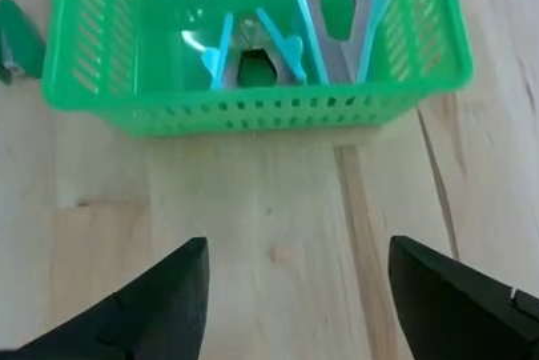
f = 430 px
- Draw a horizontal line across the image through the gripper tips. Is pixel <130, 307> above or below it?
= below
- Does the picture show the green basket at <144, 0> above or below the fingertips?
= above
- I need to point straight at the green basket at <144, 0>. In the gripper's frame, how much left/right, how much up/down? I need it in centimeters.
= left: 8, up: 7
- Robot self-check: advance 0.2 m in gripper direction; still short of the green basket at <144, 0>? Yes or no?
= no
